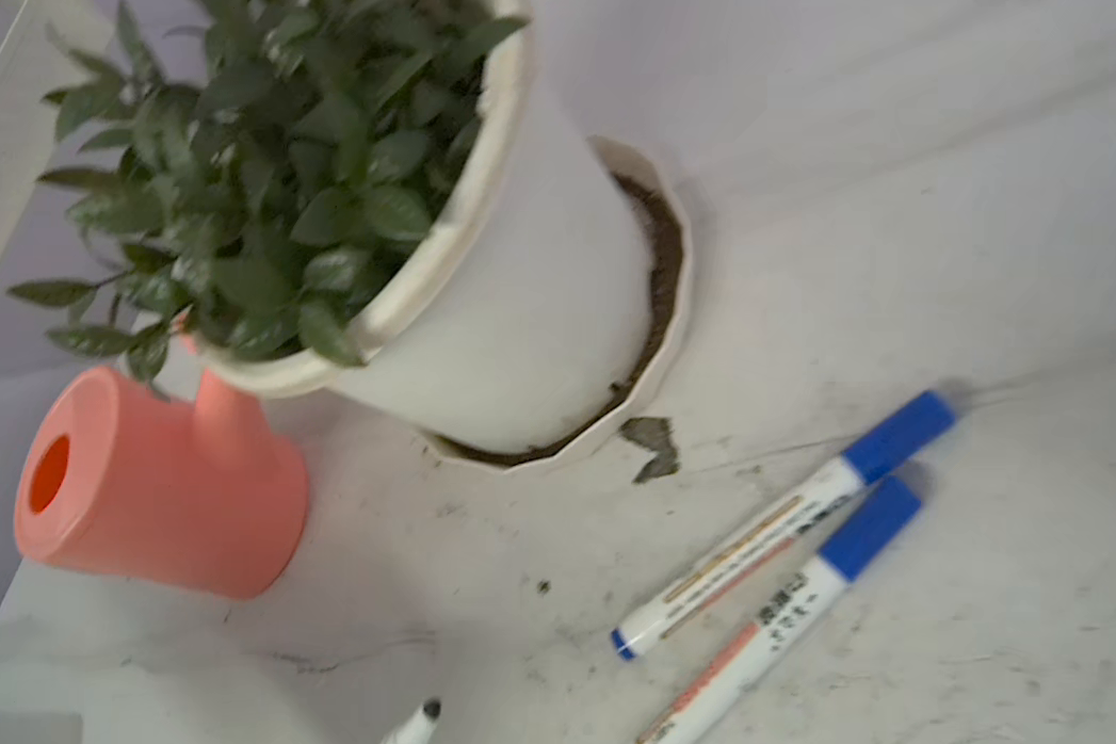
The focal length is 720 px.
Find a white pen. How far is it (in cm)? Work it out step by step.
Position in the image: (924, 418)
Edges: (615, 647), (946, 402)
Span in the image = √((946 - 615)² + (647 - 402)²) = 412 px
True span ≈ 13.7 cm
Depth = focal length · true span / span in the image = 720 · 13.7 / 412 = 23.9 cm
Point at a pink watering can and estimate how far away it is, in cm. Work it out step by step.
Position in the image: (164, 489)
Edges: (148, 579), (180, 403)
Span in the image = √((180 - 148)² + (579 - 403)²) = 179 px
True span ≈ 8.7 cm
Depth = focal length · true span / span in the image = 720 · 8.7 / 179 = 35.0 cm
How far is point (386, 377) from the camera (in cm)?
24.5
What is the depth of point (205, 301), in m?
0.210
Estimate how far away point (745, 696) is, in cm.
24.8
